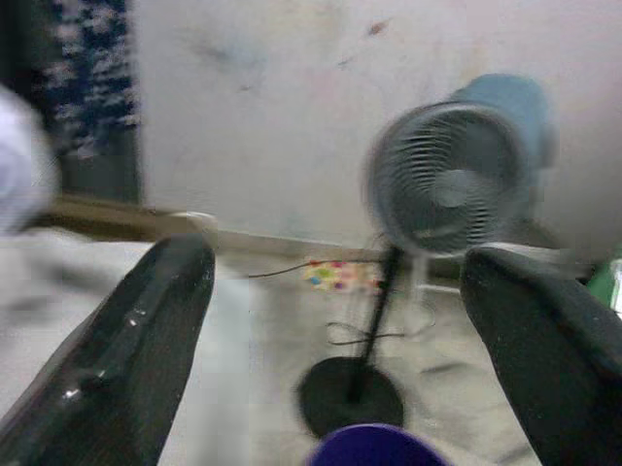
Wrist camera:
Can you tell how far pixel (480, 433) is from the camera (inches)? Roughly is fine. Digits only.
39
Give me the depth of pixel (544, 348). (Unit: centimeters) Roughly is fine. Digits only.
7
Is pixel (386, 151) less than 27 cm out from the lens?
Nope.
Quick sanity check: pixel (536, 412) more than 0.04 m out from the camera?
Yep.
